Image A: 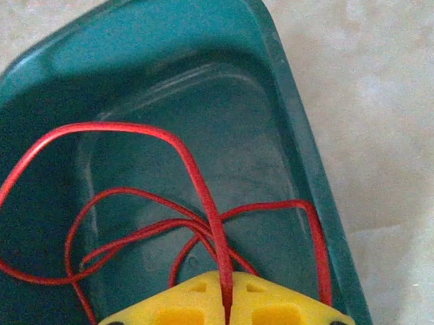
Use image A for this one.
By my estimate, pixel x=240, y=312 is 0.067 m from the camera.
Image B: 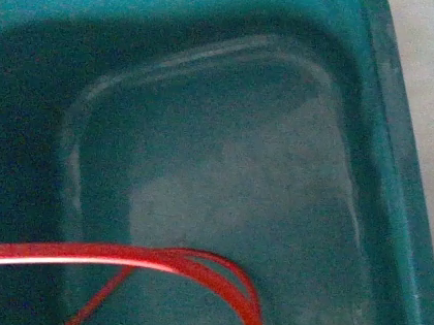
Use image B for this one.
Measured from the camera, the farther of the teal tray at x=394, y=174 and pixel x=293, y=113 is pixel x=293, y=113.
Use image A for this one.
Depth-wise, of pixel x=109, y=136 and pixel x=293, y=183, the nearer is pixel x=293, y=183.
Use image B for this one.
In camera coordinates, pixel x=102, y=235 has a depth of 0.192 m.
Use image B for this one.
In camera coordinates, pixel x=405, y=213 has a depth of 0.091 m.
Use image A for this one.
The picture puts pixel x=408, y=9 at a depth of 0.158 m.
